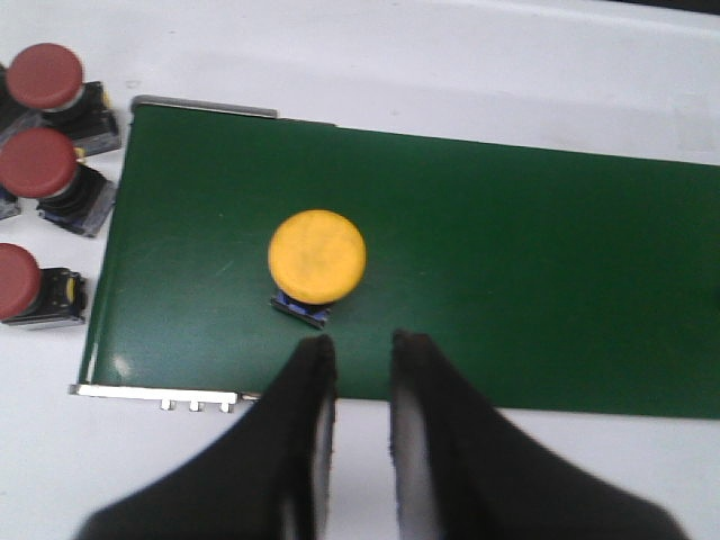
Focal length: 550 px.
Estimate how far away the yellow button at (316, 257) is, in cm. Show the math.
True span ≈ 4.2 cm
Edge pixels: (268, 257), (365, 257)
Span in the image = 365 − 268 = 97 px
Distance from the camera = focal length × true span ÷ span in the image = 550 × 4.2 ÷ 97 = 23.8 cm
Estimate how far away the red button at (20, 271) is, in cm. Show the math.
True span ≈ 3.1 cm
Edge pixels: (20, 248), (20, 312)
Span in the image = 312 − 248 = 64 px
Distance from the camera = focal length × true span ÷ span in the image = 550 × 3.1 ÷ 64 = 26.6 cm
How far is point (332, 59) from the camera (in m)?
0.397
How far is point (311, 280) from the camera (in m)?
0.233
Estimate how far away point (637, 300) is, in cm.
30.3
